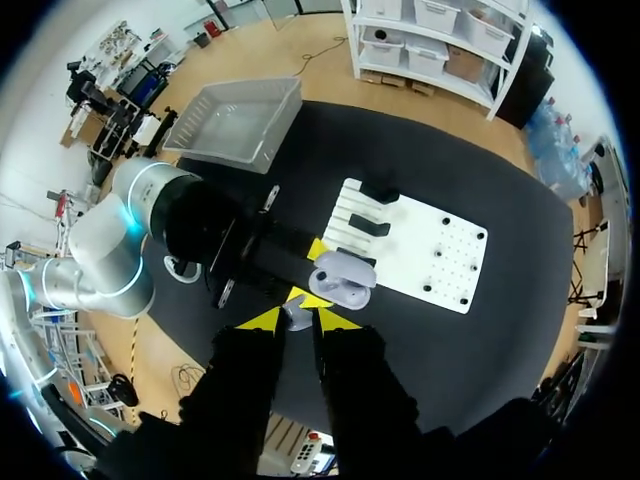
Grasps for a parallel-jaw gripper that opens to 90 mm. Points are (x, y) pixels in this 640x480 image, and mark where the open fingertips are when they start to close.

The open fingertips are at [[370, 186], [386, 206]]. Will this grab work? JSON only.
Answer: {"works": false, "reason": "finger_hits_object"}

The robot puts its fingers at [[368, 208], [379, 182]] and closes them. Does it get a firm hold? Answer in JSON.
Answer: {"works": true}

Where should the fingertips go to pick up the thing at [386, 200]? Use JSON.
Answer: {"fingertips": [[375, 208], [381, 185]]}

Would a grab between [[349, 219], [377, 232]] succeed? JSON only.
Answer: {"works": false, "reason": "finger_hits_object"}

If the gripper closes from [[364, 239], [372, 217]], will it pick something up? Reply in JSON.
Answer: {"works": true}

